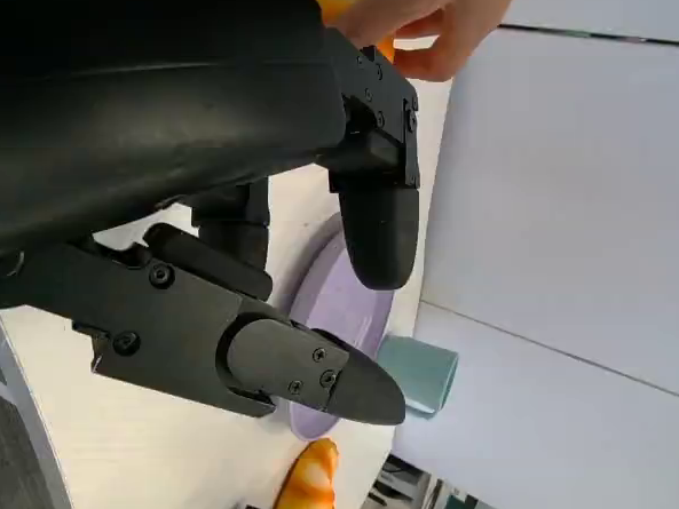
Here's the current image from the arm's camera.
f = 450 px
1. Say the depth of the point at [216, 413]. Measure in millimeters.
287 mm.
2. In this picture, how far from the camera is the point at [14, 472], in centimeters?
90 cm.
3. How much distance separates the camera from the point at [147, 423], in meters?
0.23 m.
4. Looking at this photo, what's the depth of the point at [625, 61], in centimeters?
46 cm.
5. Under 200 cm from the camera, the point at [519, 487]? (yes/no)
Yes.
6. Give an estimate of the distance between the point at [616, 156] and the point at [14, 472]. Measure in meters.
1.18 m.
